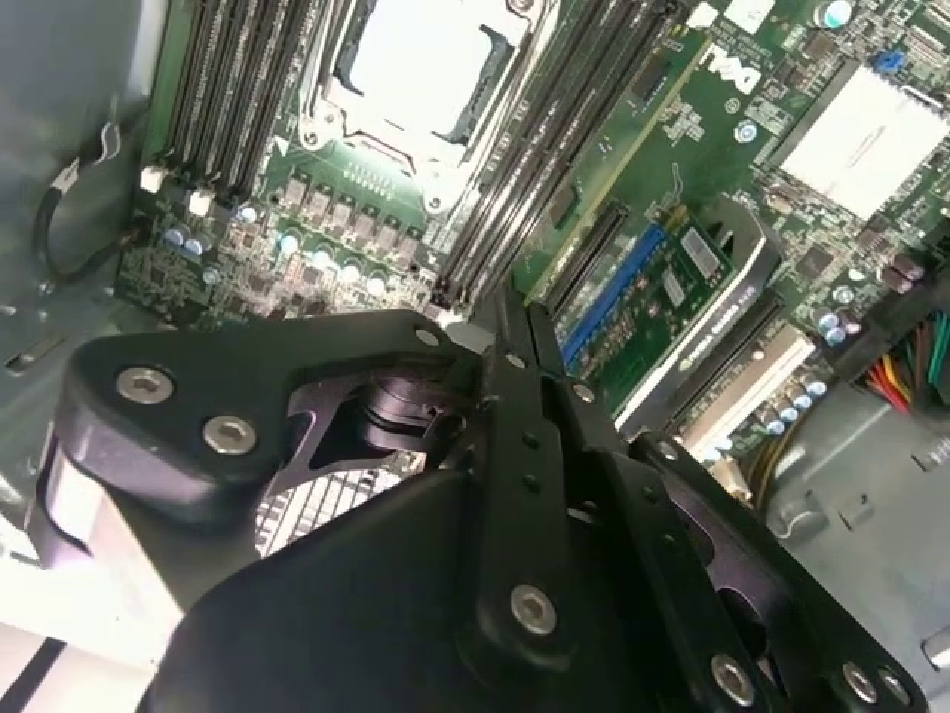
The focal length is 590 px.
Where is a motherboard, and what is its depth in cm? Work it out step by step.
Pixel: (707, 178)
Opposite edges: (152, 229), (932, 229)
Apparent span = 932 - 152 = 780 px
Actual span ≈ 33.4 cm
Distance = focal length * actual span / apparent span = 590 * 33.4 / 780 = 25.3 cm
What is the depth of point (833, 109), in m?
0.21
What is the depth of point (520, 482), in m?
0.08
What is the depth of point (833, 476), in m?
0.26
